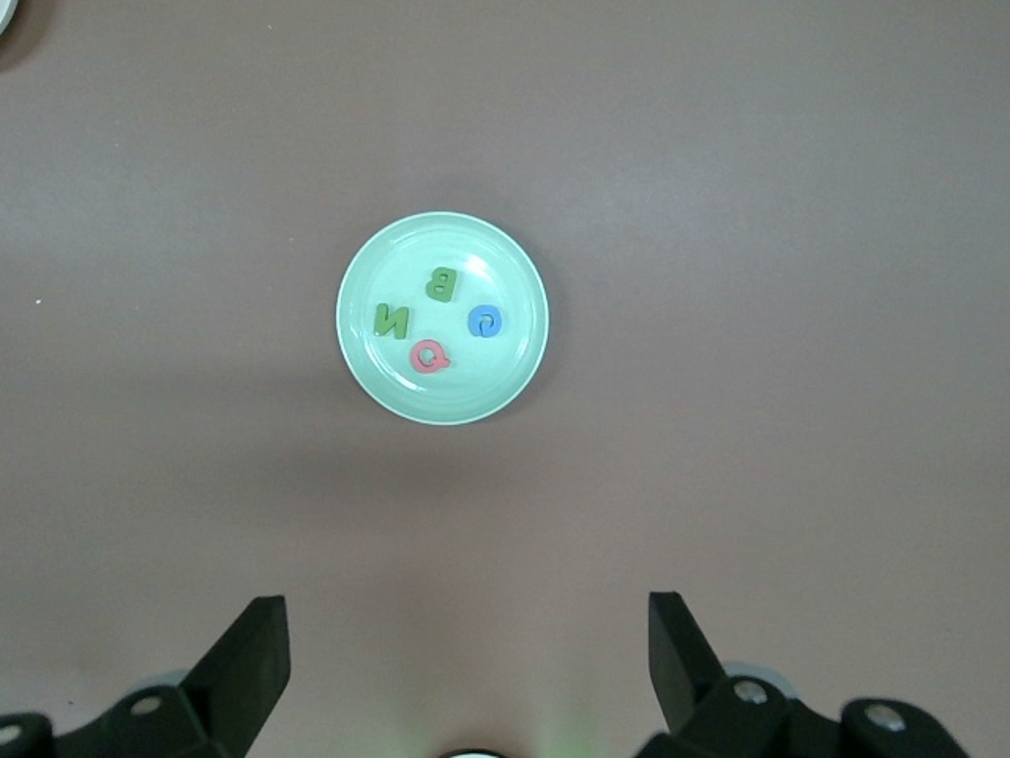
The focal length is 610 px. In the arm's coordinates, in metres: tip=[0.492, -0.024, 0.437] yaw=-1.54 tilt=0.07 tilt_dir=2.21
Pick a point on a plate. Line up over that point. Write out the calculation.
Plate: pixel (444, 316)
Spot straight below the gripper: (517, 375)
Error right in the picture ~ -0.069 m
Error up in the picture ~ 0.056 m
Picture right, in the arm's axes = (cos(yaw), sin(yaw)) = (cos(-1.54), sin(-1.54)) = (0.031, -1.000)
Picture up, in the arm's axes = (-sin(yaw), cos(yaw)) = (1.000, 0.031)
Move = error right * picture right + error up * picture up = -0.069 * (0.031, -1.000) + 0.056 * (1.000, 0.031) = (0.054, 0.071) m
Target = tip + move = (0.492, -0.024) + (0.054, 0.071) = (0.546, 0.047) m
Distance to move = sqrt(0.054**2 + 0.071**2) = 0.089 m
Lined up to begin with (within 0.02 m)? 0.089 >= 0.02, so no
